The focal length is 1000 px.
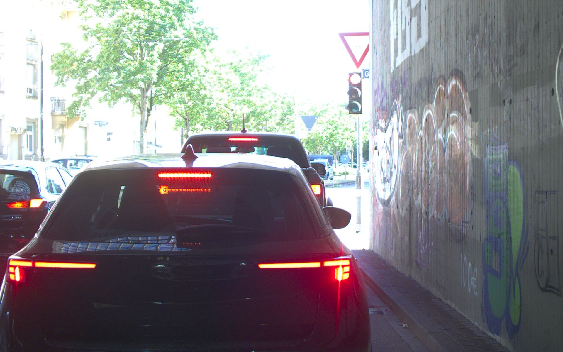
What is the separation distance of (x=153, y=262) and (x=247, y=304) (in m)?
0.45

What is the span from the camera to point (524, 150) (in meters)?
7.16

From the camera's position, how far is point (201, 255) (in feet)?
14.4

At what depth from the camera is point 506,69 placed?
7634 millimetres

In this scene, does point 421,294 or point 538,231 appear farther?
point 421,294

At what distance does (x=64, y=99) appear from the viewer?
62.2 metres

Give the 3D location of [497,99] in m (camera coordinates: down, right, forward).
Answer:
(-0.57, 1.72, 7.95)

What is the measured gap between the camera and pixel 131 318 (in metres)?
4.30

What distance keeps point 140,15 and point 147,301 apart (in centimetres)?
5020

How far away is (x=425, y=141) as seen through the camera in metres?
11.4

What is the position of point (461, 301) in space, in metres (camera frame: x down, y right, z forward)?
(1.20, 1.70, 9.40)

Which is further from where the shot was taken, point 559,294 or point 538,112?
point 538,112

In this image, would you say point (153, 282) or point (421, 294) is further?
point (421, 294)

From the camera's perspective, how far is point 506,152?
768cm

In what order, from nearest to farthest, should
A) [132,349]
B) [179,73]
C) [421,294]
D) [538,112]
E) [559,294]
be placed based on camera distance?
[132,349] < [559,294] < [538,112] < [421,294] < [179,73]

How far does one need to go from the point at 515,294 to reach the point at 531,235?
0.62 m

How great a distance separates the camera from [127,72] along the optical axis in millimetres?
53882

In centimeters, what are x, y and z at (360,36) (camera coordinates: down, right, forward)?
(-263, 159, 1964)

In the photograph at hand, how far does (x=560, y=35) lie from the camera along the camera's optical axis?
20.6 ft

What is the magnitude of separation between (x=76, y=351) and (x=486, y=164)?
4.87 meters

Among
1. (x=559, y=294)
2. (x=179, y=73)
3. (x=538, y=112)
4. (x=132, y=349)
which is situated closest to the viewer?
(x=132, y=349)

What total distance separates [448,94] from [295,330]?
6068mm

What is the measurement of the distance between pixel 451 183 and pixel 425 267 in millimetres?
1828
